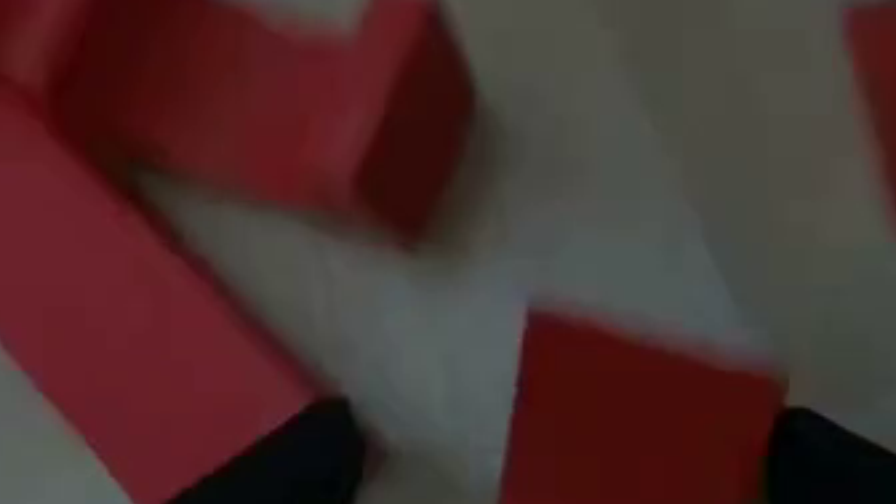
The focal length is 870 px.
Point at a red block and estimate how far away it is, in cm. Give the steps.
Location: (644, 417)
Edge pixels: (509, 428), (753, 495)
Span in the image = √((753 − 509)² + (495 − 428)²) = 253 px
Real span ≈ 2.9 cm
Depth = focal length × real span / span in the image = 870 × 2.9 / 253 = 10.0 cm
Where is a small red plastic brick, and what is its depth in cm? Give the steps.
Location: (164, 374)
Edge pixels: (17, 361), (164, 236)
Span in the image = √((164 − 17)² + (361 − 236)²) = 193 px
Real span ≈ 3.0 cm
Depth = focal length × real span / span in the image = 870 × 3.0 / 193 = 13.5 cm
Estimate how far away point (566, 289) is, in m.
0.134
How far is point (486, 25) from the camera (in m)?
0.147
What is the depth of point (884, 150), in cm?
12.2
